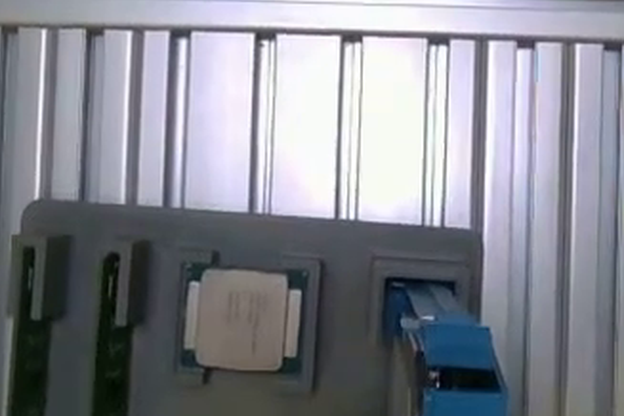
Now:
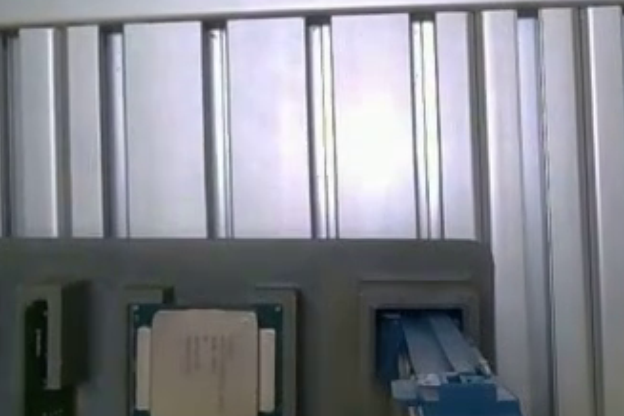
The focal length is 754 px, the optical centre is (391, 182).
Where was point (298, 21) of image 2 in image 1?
[335, 39]
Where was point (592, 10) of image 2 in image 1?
[580, 46]
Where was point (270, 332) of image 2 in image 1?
[297, 293]
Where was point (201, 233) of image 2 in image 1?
[243, 209]
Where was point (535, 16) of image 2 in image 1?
[532, 47]
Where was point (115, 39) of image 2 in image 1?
[181, 42]
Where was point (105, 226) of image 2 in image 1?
[164, 197]
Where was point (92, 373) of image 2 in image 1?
[147, 316]
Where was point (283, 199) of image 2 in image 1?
[313, 185]
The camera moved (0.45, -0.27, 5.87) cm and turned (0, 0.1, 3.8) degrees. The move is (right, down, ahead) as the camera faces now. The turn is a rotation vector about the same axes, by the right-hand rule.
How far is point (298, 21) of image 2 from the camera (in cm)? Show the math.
Same point in image 1: (335, 39)
Lens distortion: small
Without the rotation = (335, 39) rotated by (0, -0.1, -3.8) degrees = (324, 43)
Shift in x = 324 - 298 = 26 px
Pixels from centre = 324 - 391 = -67 px
Depth = (focal length · move right - pixels from centre · move ahead) / shift = (754 · 0.45 - (-67) · 5.87) / 26 = (339.3 - (-393.29)) / 26 = 732.59 / 26 = 28.2 cm
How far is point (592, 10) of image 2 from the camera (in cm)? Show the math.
Same point in image 1: (580, 46)
Lens distortion: small
Without the rotation = (580, 46) rotated by (0, -0.1, -3.8) degrees = (569, 34)
Shift in y = 34 - 10 = 24 px
Pixels from centre = 34 - 182 = -148 px
Depth = (focal length · move down - pixels from centre · move ahead) / shift = (754 · (-0.27) - (-148) · 5.87) / 24 = (-203.58 - (-868.76)) / 24 = 665.18 / 24 = 27.7 cm
